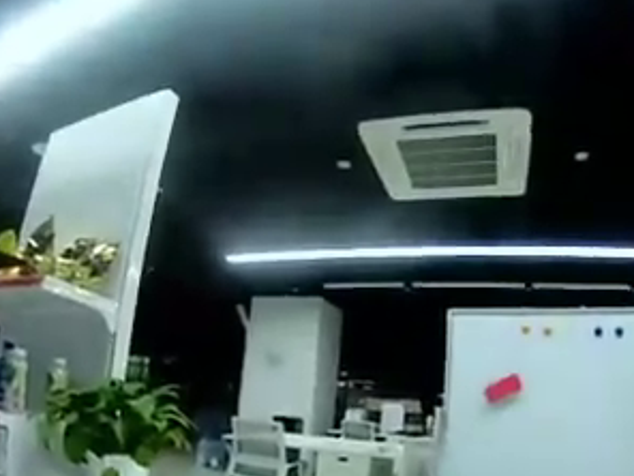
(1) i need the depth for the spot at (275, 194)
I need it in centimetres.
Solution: about 357.3cm
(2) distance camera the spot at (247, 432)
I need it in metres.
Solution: about 3.228m
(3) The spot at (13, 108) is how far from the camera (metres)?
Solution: about 2.544m
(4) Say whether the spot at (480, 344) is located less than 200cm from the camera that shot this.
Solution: yes
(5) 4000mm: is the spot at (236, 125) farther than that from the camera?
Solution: no
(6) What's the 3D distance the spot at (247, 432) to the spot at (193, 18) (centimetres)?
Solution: about 287.4cm
